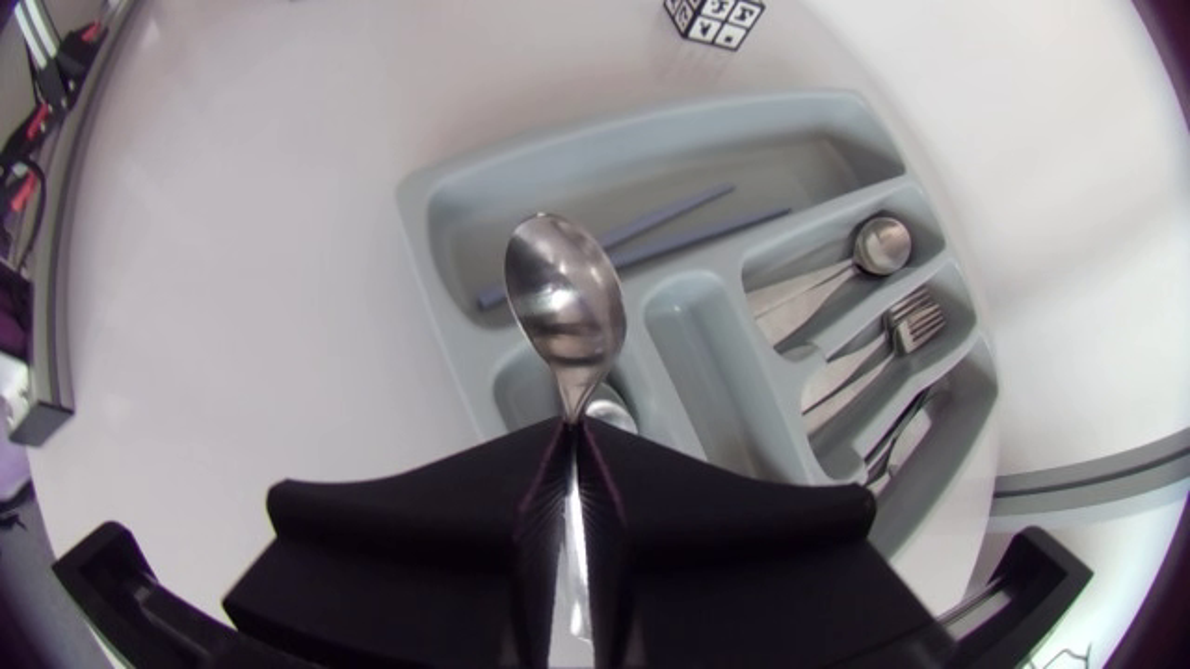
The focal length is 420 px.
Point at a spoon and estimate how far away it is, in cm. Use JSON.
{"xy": [560, 272], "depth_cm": 9.5}
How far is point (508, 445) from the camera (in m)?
0.07
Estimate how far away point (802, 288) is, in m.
0.24
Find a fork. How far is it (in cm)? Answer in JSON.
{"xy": [915, 318], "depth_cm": 25.2}
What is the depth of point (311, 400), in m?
0.17
